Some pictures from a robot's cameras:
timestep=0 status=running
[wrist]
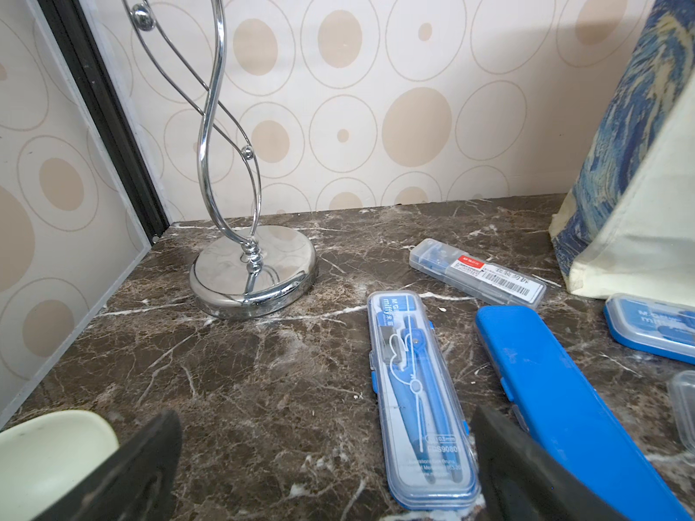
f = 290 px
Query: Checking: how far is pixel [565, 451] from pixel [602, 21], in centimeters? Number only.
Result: 49.2
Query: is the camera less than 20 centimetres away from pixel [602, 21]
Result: No.
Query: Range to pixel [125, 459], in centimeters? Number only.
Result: 6.8
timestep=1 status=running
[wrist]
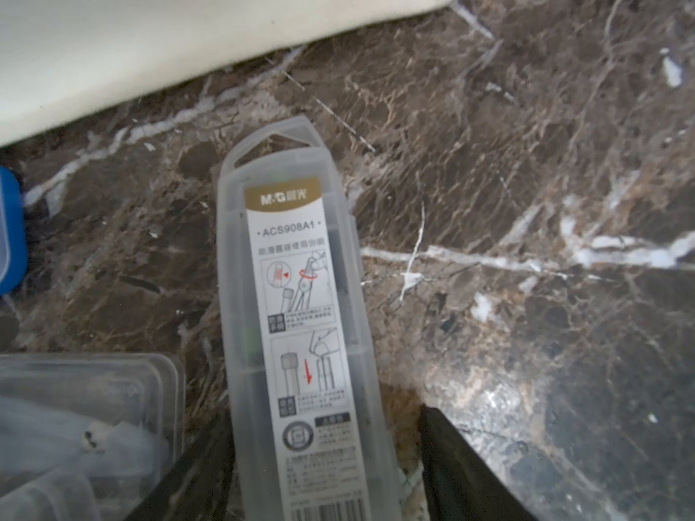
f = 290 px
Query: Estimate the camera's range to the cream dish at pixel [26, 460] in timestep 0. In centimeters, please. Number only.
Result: 14.3
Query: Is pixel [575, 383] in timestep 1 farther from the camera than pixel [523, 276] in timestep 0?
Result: No.
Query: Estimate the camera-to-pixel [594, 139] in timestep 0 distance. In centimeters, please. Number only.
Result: 27.8
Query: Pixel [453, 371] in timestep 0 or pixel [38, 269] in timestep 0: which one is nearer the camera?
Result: pixel [453, 371] in timestep 0
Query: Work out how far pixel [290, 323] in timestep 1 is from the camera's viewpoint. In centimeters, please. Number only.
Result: 8.5
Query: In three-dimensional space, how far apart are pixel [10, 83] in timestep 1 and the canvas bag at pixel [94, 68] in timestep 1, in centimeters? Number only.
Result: 2.8
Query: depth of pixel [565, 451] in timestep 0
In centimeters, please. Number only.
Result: 17.8
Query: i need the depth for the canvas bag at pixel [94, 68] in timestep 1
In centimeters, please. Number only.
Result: 9.9
